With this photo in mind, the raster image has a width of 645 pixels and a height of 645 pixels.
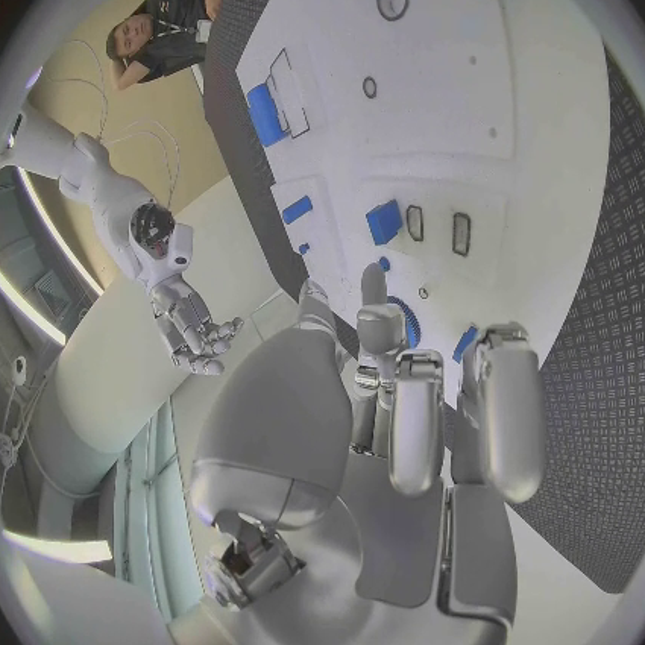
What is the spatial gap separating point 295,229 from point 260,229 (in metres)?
0.294

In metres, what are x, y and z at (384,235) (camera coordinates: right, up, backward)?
(0.044, 0.050, -0.139)

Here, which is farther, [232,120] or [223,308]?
[223,308]

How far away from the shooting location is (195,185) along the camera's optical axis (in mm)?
1131

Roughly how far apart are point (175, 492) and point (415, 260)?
209.7cm

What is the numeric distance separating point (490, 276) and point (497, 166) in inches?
2.18

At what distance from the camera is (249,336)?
1.500 meters

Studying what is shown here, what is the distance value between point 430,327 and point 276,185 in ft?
0.901

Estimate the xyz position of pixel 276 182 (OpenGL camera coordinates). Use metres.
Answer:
(-0.077, 0.186, -0.310)

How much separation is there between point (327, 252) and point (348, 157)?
0.132m

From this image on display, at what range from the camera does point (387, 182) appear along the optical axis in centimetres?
13.9

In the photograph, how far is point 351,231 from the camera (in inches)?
8.51

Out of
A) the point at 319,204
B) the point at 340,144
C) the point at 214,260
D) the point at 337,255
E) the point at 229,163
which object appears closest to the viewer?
the point at 340,144

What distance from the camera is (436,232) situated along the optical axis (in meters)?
0.123

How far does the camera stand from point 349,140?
5.76 inches

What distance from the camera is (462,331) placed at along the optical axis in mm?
153

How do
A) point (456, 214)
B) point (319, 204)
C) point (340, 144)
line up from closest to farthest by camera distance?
point (456, 214), point (340, 144), point (319, 204)

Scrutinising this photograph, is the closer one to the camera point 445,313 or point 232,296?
point 445,313

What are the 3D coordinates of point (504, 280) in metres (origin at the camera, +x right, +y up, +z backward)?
(0.114, 0.023, -0.097)

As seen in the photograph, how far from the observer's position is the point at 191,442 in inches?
44.89

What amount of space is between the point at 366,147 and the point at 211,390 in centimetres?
154.9

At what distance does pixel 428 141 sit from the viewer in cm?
9.2

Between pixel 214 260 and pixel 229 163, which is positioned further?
pixel 214 260
